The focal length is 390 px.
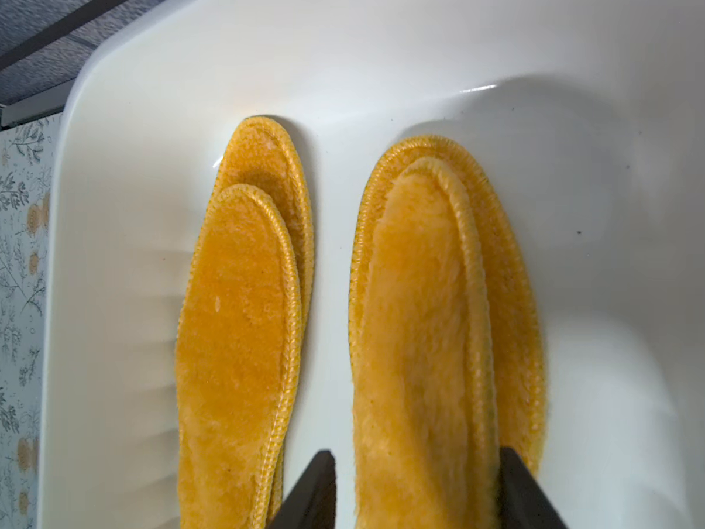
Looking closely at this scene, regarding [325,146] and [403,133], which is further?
[325,146]

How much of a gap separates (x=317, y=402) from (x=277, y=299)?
4.8 cm

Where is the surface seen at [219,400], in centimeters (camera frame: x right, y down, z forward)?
(-6.1, 6.0, 20.1)

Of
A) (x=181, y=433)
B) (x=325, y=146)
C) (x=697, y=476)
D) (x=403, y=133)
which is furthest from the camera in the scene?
(x=181, y=433)

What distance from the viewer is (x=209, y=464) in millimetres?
203

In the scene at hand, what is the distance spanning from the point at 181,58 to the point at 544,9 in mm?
137

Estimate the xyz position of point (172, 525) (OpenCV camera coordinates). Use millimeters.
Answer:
(-93, 129, 231)

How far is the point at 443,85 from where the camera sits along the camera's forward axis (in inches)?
5.62

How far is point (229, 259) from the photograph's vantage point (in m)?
0.202

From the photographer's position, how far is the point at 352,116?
0.173 meters

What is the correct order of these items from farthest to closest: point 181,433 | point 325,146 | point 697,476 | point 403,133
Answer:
point 181,433
point 325,146
point 403,133
point 697,476

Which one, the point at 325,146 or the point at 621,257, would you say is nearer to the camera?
the point at 621,257

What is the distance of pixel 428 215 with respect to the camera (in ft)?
0.374

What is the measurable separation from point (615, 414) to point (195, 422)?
18.5 cm

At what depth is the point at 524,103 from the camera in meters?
0.127

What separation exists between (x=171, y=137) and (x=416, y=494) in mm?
192

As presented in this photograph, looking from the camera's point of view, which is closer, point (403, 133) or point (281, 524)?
point (281, 524)

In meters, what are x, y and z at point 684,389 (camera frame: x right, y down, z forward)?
(0.099, 0.035, 0.105)

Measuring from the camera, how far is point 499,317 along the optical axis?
4.80 inches

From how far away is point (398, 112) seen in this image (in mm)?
158

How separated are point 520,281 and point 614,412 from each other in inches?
1.89

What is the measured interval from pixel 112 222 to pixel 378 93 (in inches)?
5.57

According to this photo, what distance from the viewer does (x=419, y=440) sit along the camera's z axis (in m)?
0.092
